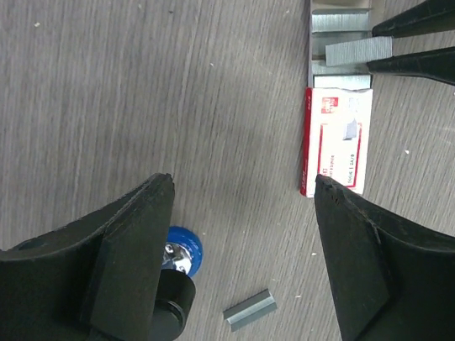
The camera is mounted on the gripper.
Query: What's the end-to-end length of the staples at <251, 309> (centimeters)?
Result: 3.7 cm
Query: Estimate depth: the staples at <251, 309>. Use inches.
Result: 9.1 in
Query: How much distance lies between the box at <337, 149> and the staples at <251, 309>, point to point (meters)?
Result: 0.128 m
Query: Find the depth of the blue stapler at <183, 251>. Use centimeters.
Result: 20.3 cm
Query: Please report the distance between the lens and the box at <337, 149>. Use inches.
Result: 7.9 in
